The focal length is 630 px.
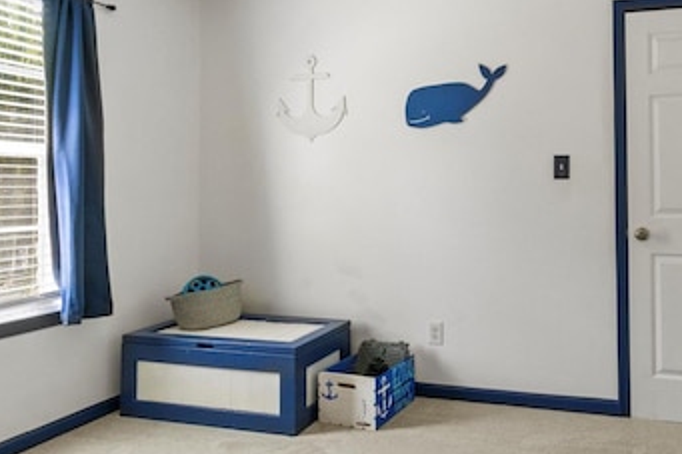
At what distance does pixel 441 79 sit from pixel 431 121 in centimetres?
24

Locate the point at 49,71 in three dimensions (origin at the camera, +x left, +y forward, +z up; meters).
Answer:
(1.33, 3.13, 0.74)

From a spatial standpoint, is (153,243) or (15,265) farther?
(153,243)

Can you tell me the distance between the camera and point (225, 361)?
3266mm

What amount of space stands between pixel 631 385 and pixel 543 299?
1.94 feet

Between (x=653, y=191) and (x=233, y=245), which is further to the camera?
(x=233, y=245)

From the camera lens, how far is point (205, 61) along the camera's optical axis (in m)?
4.07

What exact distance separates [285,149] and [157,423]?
1.60m

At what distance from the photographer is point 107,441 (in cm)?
323

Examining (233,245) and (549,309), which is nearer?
(549,309)

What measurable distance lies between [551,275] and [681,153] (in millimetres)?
895

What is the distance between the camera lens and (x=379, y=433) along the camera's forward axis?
3.07 meters

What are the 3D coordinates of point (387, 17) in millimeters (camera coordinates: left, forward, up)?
(-267, 3504, 1200)

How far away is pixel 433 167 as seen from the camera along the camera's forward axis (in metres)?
3.44

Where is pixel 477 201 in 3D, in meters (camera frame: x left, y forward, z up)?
(-0.74, 3.34, 0.14)

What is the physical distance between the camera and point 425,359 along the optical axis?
3.54m

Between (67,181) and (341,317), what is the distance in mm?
1580

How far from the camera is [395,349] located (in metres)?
3.51

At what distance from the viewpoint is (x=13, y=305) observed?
124 inches

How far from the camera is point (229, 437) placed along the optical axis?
3166mm

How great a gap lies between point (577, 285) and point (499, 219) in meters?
0.53
